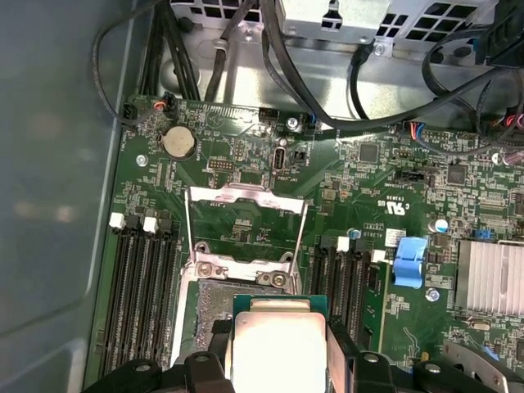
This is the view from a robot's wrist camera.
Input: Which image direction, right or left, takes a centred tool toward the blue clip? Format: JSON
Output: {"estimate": "right"}
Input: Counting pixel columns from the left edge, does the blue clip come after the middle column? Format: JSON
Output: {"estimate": "yes"}
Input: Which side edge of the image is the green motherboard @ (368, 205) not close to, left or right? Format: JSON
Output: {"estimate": "left"}
